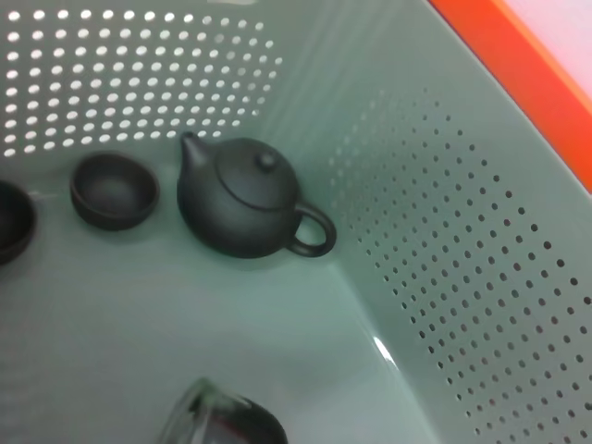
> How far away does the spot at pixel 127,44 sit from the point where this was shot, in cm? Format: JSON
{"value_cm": 27.8}
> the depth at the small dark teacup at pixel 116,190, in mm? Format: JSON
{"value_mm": 322}
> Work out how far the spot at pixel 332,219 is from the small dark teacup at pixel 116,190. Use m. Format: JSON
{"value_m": 0.143}
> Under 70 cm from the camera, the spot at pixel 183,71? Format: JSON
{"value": true}
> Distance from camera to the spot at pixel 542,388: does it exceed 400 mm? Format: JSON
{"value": false}
